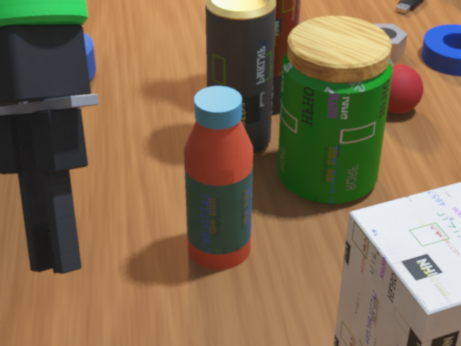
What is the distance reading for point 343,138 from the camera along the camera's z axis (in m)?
0.610

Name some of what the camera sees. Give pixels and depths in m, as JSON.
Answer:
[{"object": "USB stick", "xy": [407, 5], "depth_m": 0.902}, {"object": "ball", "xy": [405, 89], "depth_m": 0.724}]

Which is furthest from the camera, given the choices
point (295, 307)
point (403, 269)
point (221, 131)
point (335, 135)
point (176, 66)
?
point (176, 66)

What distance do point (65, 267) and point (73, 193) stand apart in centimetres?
20.0

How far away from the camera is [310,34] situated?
0.610 meters

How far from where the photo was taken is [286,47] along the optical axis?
714 millimetres

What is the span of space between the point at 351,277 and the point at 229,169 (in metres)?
0.144

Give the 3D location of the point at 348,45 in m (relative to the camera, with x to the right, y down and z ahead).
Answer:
(0.083, -0.089, 0.598)

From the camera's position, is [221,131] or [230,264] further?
[230,264]

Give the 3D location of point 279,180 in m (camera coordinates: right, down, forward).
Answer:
(0.039, 0.006, 0.679)

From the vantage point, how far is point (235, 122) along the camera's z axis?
21.12 inches

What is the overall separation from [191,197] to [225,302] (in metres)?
0.074

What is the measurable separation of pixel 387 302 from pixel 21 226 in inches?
13.09

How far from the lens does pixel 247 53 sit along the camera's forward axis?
63.7 centimetres

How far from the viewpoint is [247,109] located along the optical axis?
26.31 inches

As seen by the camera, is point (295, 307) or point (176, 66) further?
point (176, 66)

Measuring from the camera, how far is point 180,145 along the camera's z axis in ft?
2.345

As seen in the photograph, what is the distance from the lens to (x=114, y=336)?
21.69 inches
